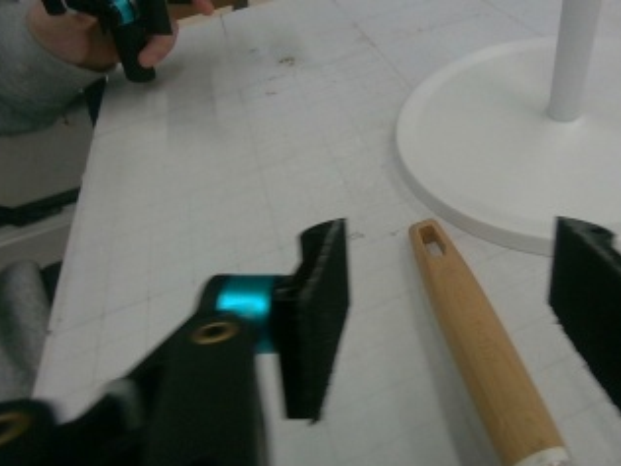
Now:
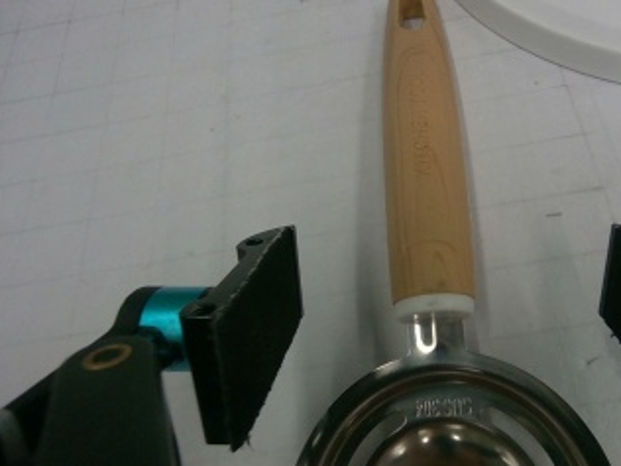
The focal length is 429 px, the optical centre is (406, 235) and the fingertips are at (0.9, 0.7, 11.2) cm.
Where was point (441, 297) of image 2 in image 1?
[545, 452]
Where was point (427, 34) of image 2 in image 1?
[451, 256]
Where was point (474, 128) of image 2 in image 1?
[502, 314]
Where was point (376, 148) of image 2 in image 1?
[435, 346]
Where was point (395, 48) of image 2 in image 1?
[433, 270]
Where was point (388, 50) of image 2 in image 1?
[424, 271]
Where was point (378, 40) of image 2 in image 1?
[409, 263]
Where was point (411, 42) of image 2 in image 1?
[443, 264]
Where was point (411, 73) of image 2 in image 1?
[454, 287]
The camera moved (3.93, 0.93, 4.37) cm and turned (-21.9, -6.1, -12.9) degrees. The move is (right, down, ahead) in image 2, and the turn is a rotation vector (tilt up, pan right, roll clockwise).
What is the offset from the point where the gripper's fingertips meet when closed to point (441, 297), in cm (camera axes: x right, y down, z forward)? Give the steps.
Same point in image 1: (545, 452)
Lens distortion: small
With the camera's turn undone = (545, 452) rotated by (21.9, 6.1, 12.9) degrees = (547, 304)
Parallax in x = 547 − 441 = 106 px
Pixels from centre = 547 − 406 = 141 px
Depth = (focal length × move right − pixels from centre × move ahead) / parallax = (429 × 3.93 − 141 × 4.37) / 106 = (1685.97 − 616.17) / 106 = 1069.8 / 106 = 10.1 cm
Right of the camera = (x − centre x) × depth / focal length = (441 − 406) × 10.1 / 429 = 0.8 cm
Down from the camera = (y − centre y) × depth / focal length = (297 − 235) × 10.1 / 429 = 1.5 cm
Offset = (right, down, depth) − fingertips = (0.8, 1.5, 10.1) − (0.9, 0.7, 11.2) = (-0.1, 0.8, -1.1) cm
Would the fingertips close on that exact spot? yes
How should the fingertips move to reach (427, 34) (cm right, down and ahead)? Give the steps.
Same point in image 1: (451, 256)
Lens distortion: small
With the camera's turn undone = (451, 256) rotated by (21.9, 6.1, 12.9) degrees = (515, 103)
Parallax in x = 515 − 427 = 88 px
Pixels from centre = 515 − 406 = 109 px
Depth = (focal length × move right − pixels from centre × move ahead) / parallax = (429 × 3.93 − 109 × 4.37) / 88 = (1685.97 − 476.33) / 88 = 1209.64 / 88 = 13.7 cm
Right of the camera = (x − centre x) × depth / focal length = (427 − 406) × 13.7 / 429 = 0.7 cm
Down from the camera = (y − centre y) × depth / focal length = (34 − 235) × 13.7 / 429 = -6.4 cm
Offset = (right, down, depth) − fingertips = (0.7, -6.4, 13.7) − (0.9, 0.7, 11.2) = (-0.2, -7.1, 2.5) cm
Would the fingertips close on that exact spot? no
